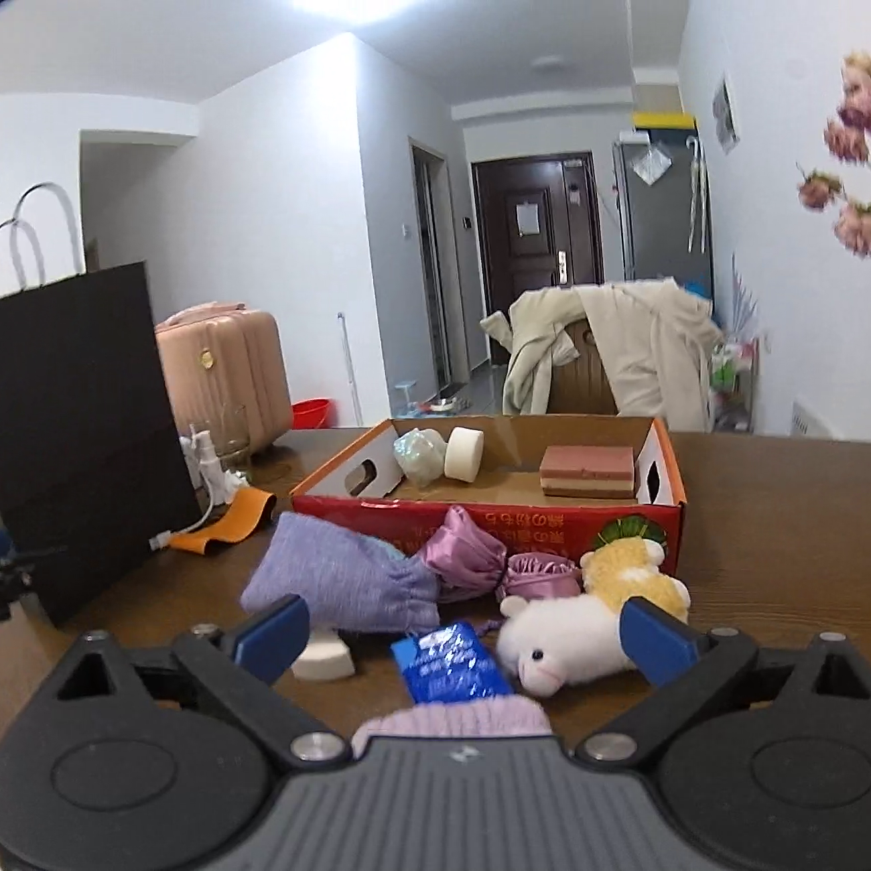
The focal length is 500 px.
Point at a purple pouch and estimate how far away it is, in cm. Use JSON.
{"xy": [354, 581], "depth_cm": 32.0}
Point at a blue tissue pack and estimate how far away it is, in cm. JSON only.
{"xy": [447, 663], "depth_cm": 28.0}
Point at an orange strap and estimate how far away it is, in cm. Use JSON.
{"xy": [250, 506], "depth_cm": 53.1}
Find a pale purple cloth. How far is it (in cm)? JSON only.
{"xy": [470, 561], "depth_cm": 34.2}
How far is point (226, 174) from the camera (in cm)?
262.1
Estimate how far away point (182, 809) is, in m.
0.039
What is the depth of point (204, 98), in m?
2.376
